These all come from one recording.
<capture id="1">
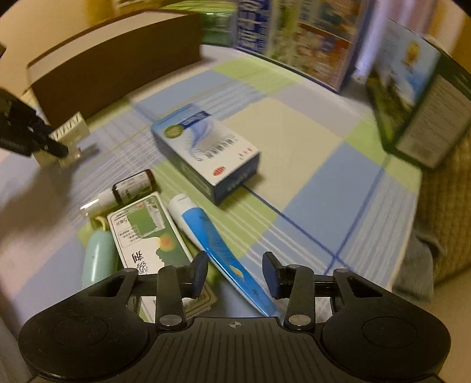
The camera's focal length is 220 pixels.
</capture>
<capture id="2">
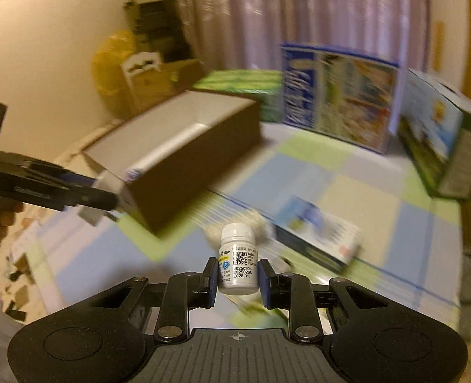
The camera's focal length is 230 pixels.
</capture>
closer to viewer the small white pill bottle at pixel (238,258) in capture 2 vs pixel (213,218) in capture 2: The small white pill bottle at pixel (238,258) in capture 2.
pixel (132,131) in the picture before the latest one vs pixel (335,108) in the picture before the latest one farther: Pixel (335,108) in the picture before the latest one.
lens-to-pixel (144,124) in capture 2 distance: 551mm.
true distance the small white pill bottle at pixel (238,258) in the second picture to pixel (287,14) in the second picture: 1542mm.
